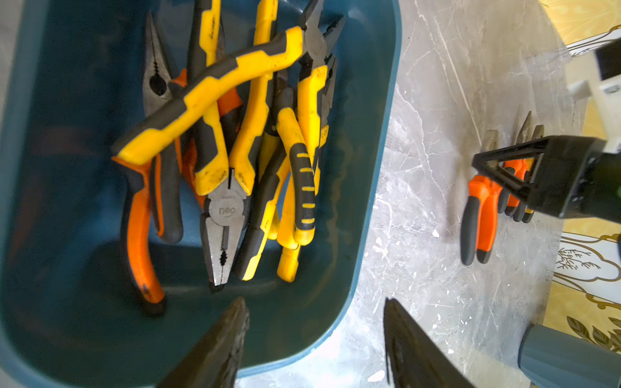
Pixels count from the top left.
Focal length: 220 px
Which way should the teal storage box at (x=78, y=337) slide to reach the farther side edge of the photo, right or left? Right.
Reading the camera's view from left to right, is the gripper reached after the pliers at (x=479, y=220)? No.
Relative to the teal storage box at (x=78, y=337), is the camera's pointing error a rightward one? Yes.
